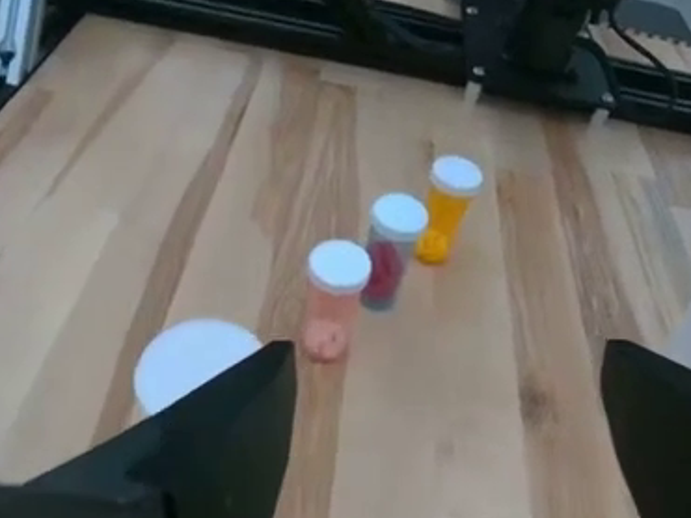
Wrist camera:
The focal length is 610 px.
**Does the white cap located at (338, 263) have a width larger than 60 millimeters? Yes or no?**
No.

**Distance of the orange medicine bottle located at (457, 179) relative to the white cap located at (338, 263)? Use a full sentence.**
The vector from the white cap located at (338, 263) to the orange medicine bottle located at (457, 179) has a length of 91 millimeters.

